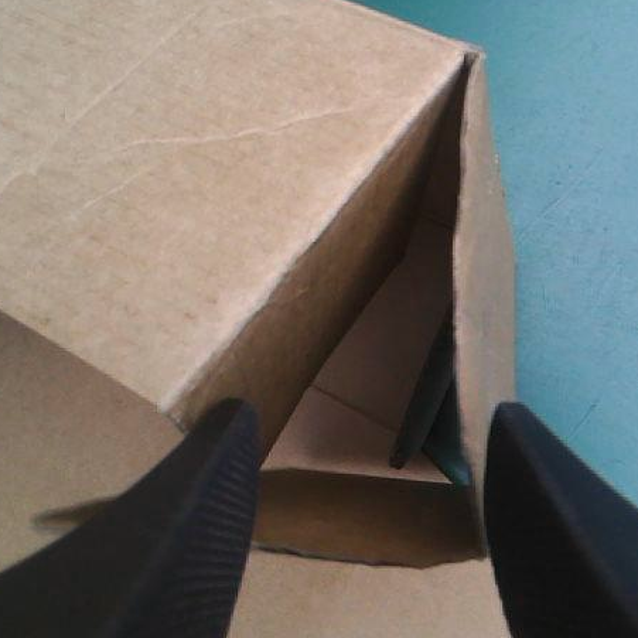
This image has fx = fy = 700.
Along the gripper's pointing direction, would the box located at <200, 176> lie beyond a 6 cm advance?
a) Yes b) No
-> b) No
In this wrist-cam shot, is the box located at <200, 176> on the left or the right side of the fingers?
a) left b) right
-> a) left
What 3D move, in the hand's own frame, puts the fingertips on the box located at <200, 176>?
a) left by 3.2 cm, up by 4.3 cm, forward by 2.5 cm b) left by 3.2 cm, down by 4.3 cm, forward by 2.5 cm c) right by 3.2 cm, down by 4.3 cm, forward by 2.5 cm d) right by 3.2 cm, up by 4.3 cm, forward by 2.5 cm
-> a) left by 3.2 cm, up by 4.3 cm, forward by 2.5 cm
